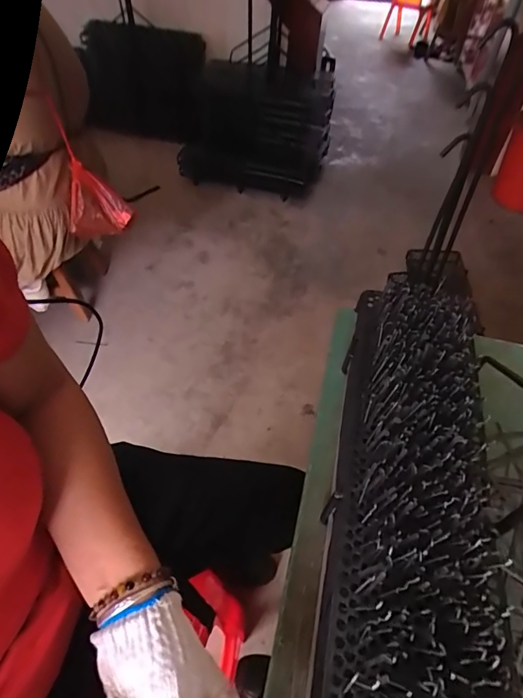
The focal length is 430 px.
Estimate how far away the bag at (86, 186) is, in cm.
114.5
